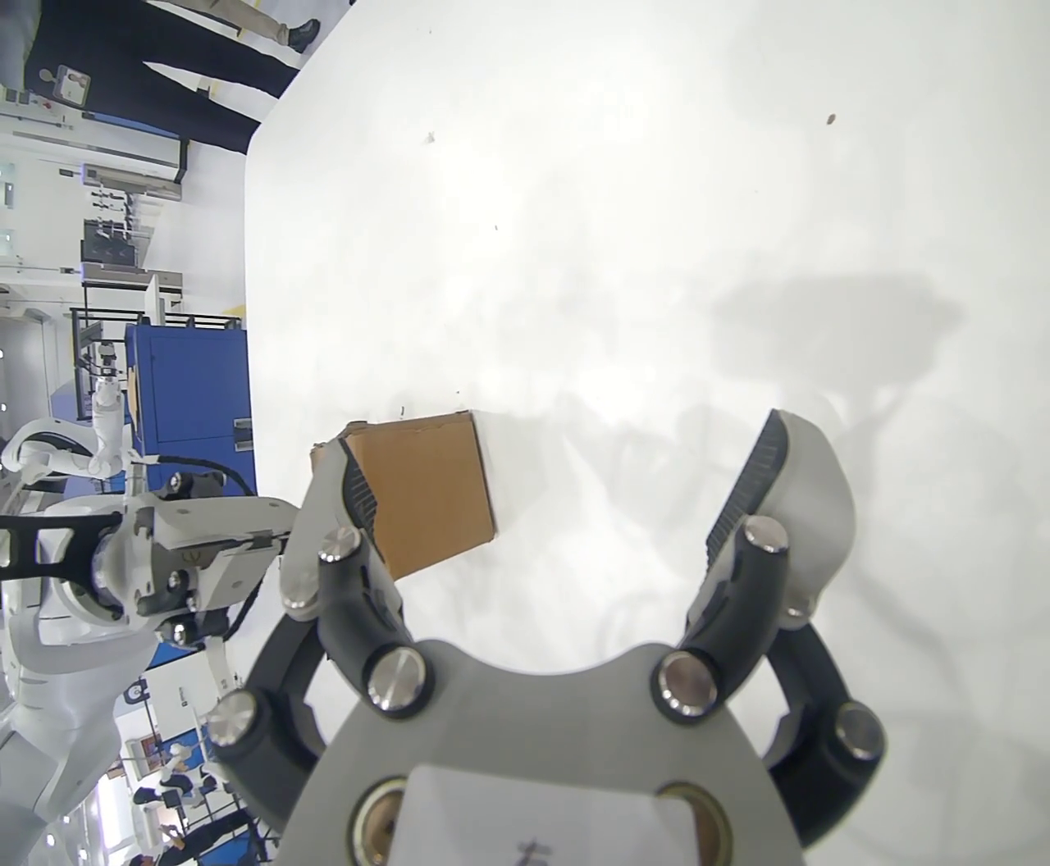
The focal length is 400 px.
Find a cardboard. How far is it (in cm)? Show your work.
Location: (424, 473)
Edge pixels: (402, 420), (452, 556)
Apparent size = sqrt((452 - 402)^2 + (556 - 420)^2) = 145 px
Physical size ≈ 8.6 cm
Distance = focal length * physical size / apparent size = 400 * 8.6 / 145 = 23.7 cm
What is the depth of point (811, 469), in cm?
7.7
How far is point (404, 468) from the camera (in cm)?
21.7
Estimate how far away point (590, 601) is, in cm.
21.3
